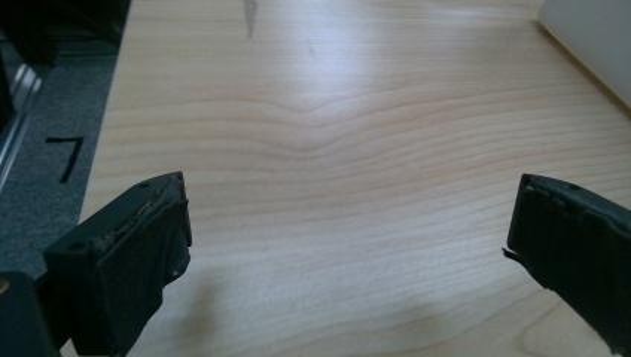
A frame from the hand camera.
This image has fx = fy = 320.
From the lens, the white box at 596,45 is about 20cm away.
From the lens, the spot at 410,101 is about 17cm away.
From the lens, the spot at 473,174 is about 15cm away.
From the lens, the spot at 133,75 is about 16cm away.
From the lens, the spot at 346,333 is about 10cm away.
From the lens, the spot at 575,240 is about 7cm away.
